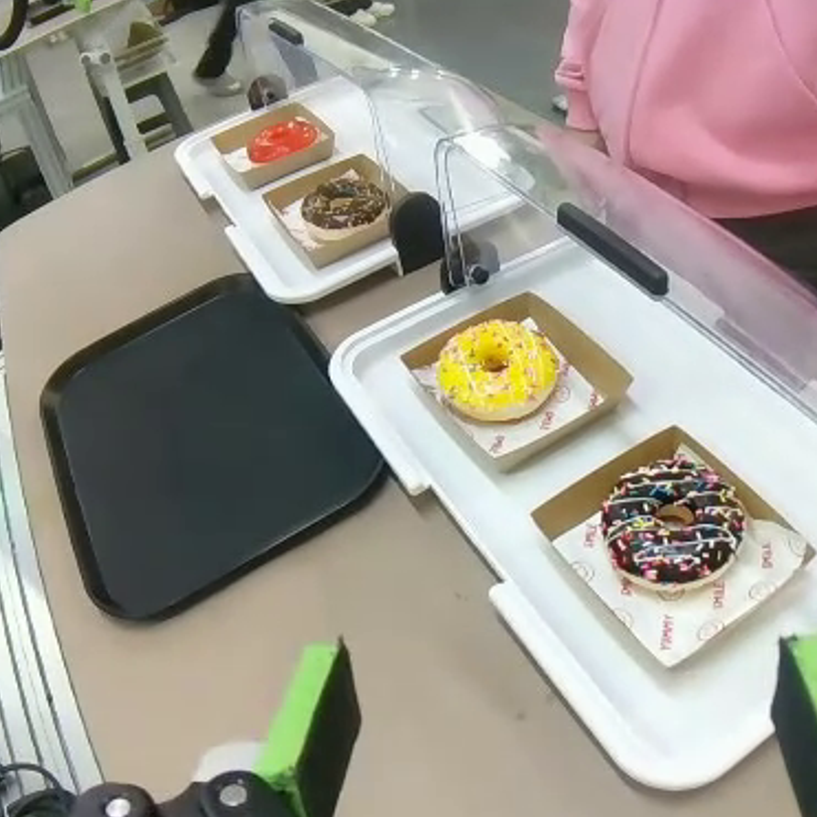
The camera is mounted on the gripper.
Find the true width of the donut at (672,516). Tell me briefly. Measured across, the donut at (672,516) comes to 8.6 cm.
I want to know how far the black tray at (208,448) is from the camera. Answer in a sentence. Seen from the camera, the black tray at (208,448) lies at a depth of 65.9 cm.
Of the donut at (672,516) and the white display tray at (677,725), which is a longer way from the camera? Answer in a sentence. Depth comparison of the donut at (672,516) and the white display tray at (677,725): the farther is the donut.
